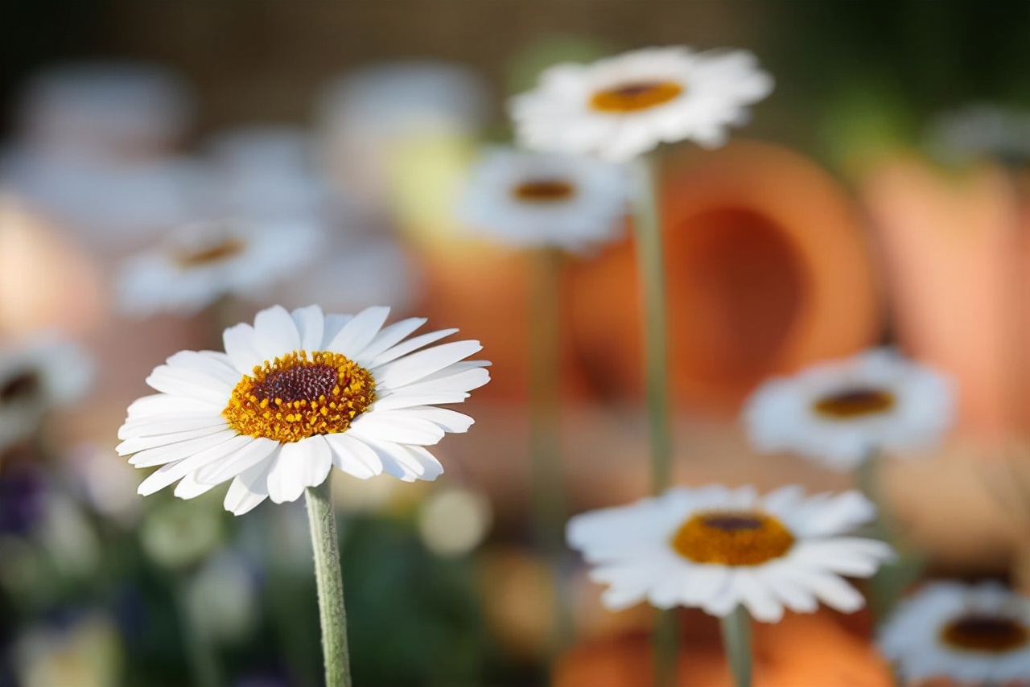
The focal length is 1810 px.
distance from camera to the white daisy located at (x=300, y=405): 247 millimeters
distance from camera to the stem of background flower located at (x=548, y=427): 488 millimeters
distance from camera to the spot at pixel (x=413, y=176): 728 millimeters
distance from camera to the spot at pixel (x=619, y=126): 326 millimeters
